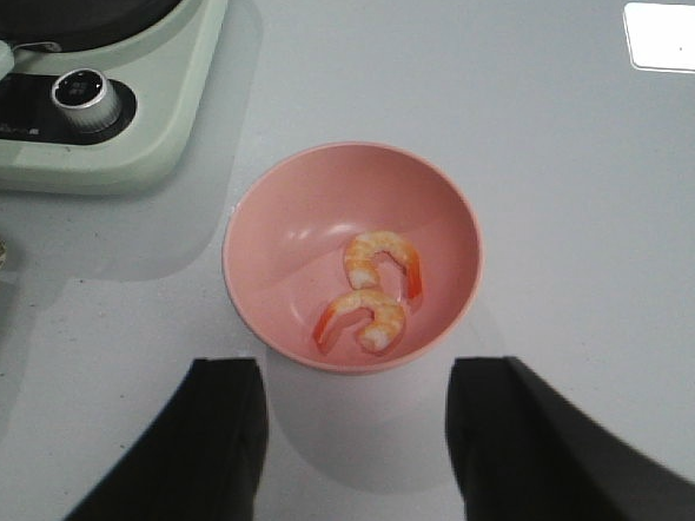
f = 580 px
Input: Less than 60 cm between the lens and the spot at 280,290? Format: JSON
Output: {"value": true}
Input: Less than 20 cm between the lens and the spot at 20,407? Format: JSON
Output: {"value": false}
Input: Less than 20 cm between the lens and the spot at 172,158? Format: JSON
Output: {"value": false}
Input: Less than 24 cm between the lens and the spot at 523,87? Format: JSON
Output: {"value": false}
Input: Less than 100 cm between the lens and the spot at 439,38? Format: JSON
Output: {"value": true}
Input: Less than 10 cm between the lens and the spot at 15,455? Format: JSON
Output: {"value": false}
